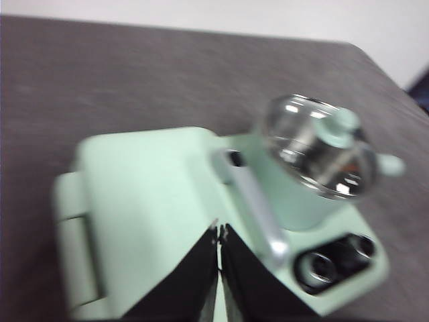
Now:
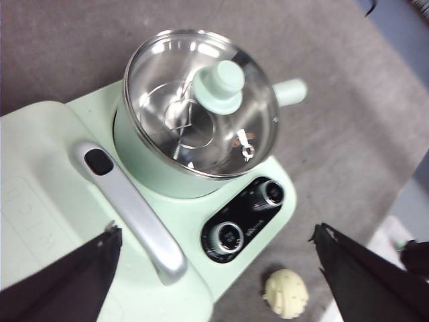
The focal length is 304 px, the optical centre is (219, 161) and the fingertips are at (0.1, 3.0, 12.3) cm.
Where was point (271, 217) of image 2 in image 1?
[362, 270]
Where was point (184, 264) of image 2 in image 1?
[286, 253]
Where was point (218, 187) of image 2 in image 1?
[316, 222]
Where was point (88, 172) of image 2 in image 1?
[225, 167]
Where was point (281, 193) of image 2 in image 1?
[372, 249]
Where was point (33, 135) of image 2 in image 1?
[187, 143]
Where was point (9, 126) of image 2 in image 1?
[171, 135]
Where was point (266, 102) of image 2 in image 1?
[363, 151]
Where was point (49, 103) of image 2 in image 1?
[200, 128]
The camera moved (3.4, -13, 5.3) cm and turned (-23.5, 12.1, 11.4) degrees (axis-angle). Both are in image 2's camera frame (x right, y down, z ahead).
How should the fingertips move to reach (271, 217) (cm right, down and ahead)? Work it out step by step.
Same point in image 1: (362, 270)
Lens distortion: small
With the camera's turn undone = (362, 270) rotated by (23.5, -12.1, -11.4) degrees = (290, 118)
Parallax in y = 118 - 217 = -99 px
Pixels from centre = 118 - 161 = -43 px
Depth = (focal length · move down - pixels from centre · move ahead) / parallax = (304 · (-13) - (-43) · 5.3) / (-99) = (-3952 - (-227.9)) / (-99) = -3724.1 / (-99) = 37.6 cm
Right of the camera = (x - centre x) · depth / focal length = (271 - 219) · 37.6 / 304 = 6.4 cm
Down from the camera = (y - centre y) · depth / focal length = (217 - 161) · 37.6 / 304 = 6.9 cm
From the fingertips = (right, down, depth) - fingertips = (6.4, 6.9, 37.6) - (0.1, 3.0, 12.3) = (6.3, 3.9, 25.3) cm
Would closing now pinch that exact spot? no
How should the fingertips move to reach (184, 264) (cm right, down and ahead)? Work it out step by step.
Same point in image 1: (286, 253)
Lens distortion: small
With the camera's turn undone = (286, 253) rotated by (23.5, -12.1, -11.4) degrees = (223, 117)
Parallax in y = 117 - 264 = -147 px
Pixels from centre = 117 - 161 = -44 px
Depth = (focal length · move down - pixels from centre · move ahead) / parallax = (304 · (-13) - (-44) · 5.3) / (-147) = (-3952 - (-233.2)) / (-147) = -3718.8 / (-147) = 25.3 cm
Right of the camera = (x - centre x) · depth / focal length = (184 - 219) · 25.3 / 304 = -2.9 cm
Down from the camera = (y - centre y) · depth / focal length = (264 - 161) · 25.3 / 304 = 8.6 cm
From the fingertips = (right, down, depth) - fingertips = (-2.9, 8.6, 25.3) - (0.1, 3.0, 12.3) = (-3.0, 5.6, 13.0) cm
Would closing now pinch that exact spot? no
